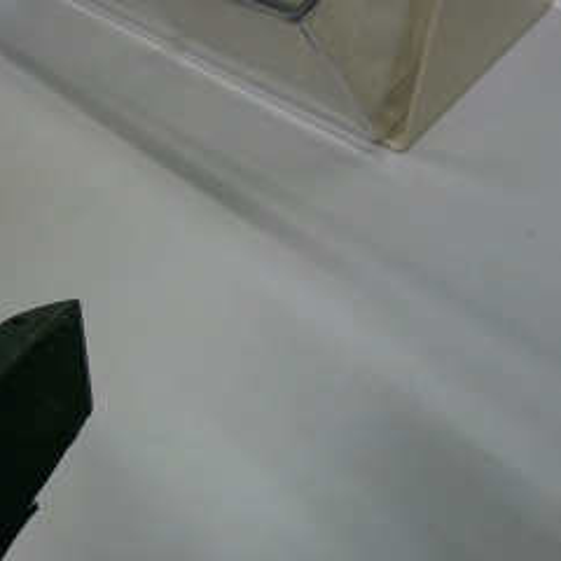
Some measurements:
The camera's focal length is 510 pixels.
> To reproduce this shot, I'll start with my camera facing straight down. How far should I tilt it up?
~33°.
